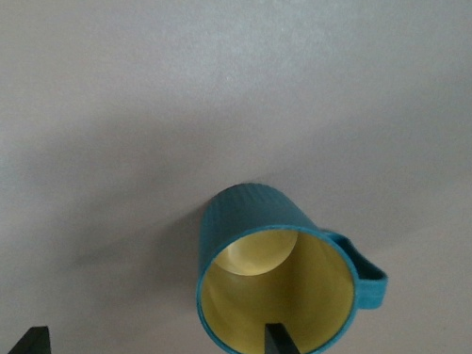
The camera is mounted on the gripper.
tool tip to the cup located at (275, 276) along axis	11.0 cm
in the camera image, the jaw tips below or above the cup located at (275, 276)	below
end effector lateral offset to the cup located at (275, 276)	right 8.2 cm
